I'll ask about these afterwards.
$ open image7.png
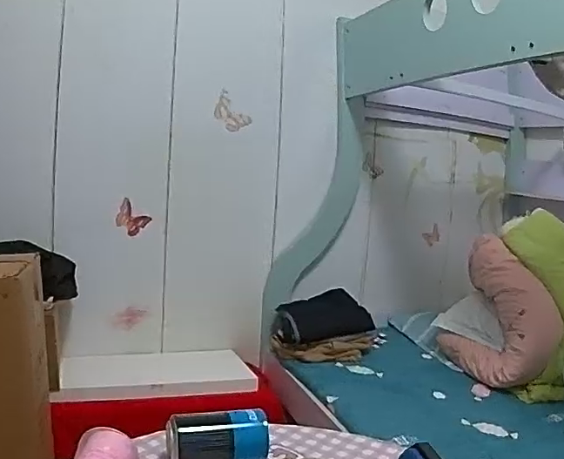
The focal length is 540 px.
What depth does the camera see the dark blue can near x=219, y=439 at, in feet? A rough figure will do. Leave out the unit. 2
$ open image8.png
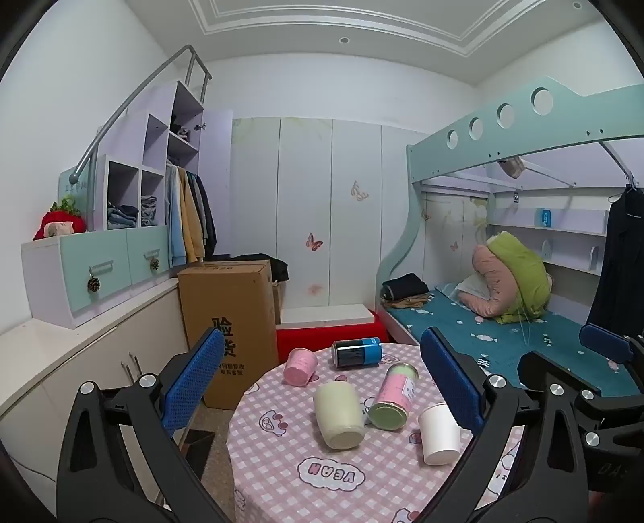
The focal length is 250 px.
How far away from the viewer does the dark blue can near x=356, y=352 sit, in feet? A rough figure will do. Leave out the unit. 2
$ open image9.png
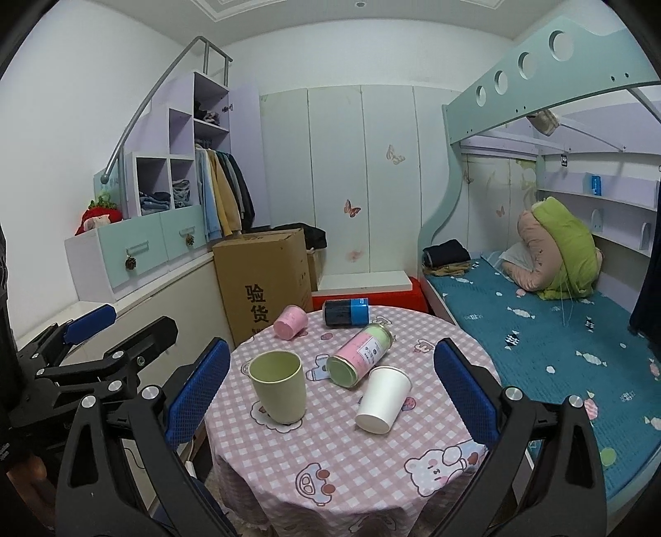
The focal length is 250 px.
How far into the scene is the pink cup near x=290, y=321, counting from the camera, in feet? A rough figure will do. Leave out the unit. 2
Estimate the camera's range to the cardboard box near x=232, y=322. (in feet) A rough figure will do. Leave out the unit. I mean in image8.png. 4
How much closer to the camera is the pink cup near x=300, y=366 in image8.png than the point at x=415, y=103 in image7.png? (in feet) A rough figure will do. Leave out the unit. 5
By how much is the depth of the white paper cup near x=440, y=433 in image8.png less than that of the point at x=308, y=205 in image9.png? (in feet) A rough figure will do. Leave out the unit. 5
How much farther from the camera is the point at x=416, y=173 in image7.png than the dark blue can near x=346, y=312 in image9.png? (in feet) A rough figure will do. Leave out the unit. 5
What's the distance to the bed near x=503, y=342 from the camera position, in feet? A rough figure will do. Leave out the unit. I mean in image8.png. 3
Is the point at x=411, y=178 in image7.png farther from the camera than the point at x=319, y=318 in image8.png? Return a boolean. True
